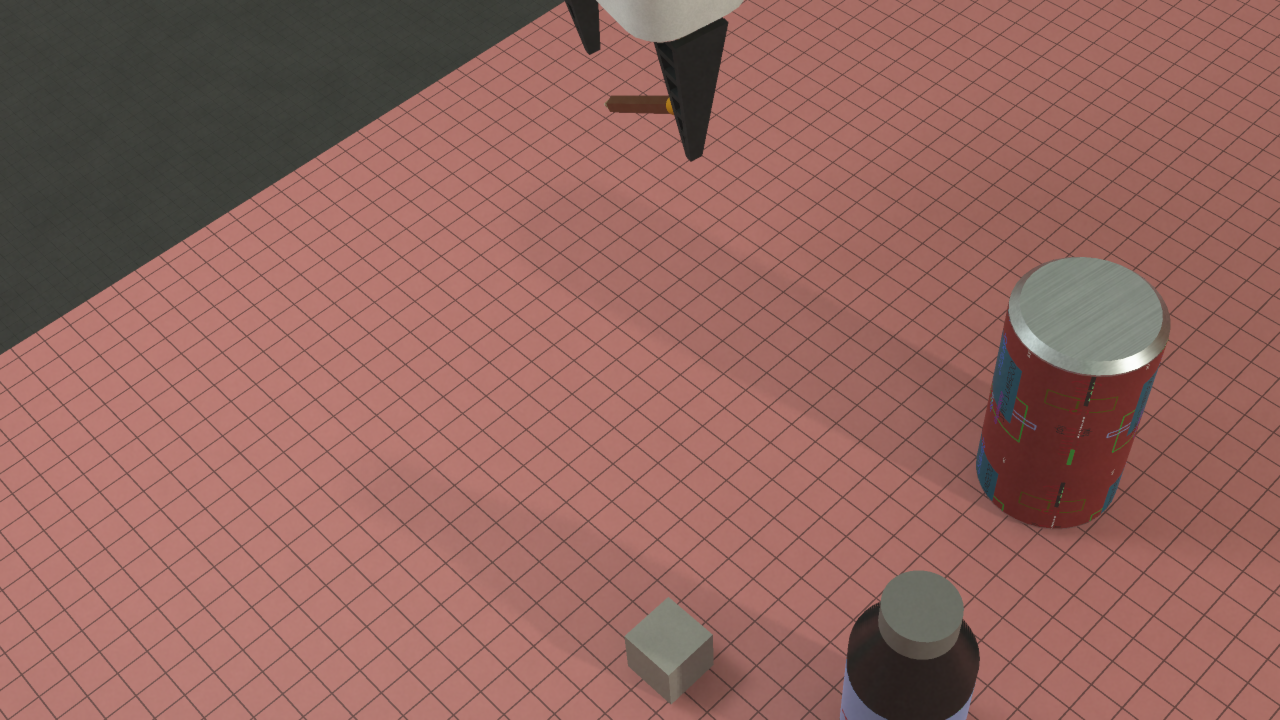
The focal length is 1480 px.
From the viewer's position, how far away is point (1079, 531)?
2.269 ft

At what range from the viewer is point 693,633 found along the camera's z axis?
25.12 inches

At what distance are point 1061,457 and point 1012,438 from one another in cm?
2.3

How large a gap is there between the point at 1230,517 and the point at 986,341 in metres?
0.148

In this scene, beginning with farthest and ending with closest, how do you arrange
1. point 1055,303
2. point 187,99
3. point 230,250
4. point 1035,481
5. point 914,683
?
point 187,99
point 230,250
point 1035,481
point 1055,303
point 914,683

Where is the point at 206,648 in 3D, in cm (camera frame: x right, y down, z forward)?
(-19.8, 13.2, 67.7)

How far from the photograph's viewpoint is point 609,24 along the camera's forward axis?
0.950m

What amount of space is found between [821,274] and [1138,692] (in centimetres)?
27.6

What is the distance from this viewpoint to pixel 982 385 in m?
0.749

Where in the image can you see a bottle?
(911, 654)

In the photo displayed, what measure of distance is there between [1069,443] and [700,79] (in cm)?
22.3

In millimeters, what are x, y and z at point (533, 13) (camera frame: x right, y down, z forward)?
(-150, -489, 2094)

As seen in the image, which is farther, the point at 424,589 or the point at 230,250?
the point at 230,250

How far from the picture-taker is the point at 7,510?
0.732m

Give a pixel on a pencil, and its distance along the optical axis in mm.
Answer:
(640, 104), 654 mm

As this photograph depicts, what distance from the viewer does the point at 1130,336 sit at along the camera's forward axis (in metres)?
0.607

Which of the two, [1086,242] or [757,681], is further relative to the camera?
[1086,242]

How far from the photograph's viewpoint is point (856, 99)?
89.2 cm

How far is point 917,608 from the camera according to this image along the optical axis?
541 mm
